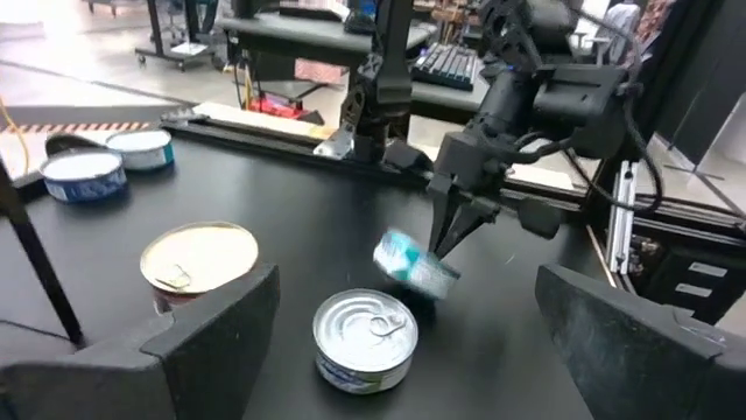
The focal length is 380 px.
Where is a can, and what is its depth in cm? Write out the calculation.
Pixel: (364, 321)
Edge pixels: (365, 289), (365, 393)
Apparent size = 393 - 289 = 104 px
Actual size ≈ 8.7 cm
Depth = focal length * actual size / apparent size = 380 * 8.7 / 104 = 31.8 cm
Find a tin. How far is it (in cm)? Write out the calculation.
Pixel: (413, 267)
Edge pixels: (379, 243), (448, 289)
Apparent size = sqrt((448 - 379)^2 + (289 - 243)^2) = 83 px
Actual size ≈ 8.2 cm
Depth = focal length * actual size / apparent size = 380 * 8.2 / 83 = 37.5 cm
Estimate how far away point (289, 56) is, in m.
0.91
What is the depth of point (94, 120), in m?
2.63
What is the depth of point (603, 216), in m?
0.53
